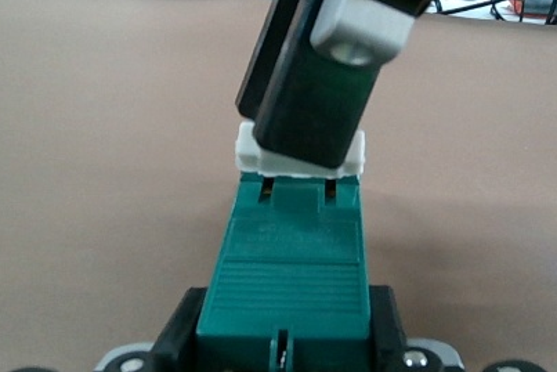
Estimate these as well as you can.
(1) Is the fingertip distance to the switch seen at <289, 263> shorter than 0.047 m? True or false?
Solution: true
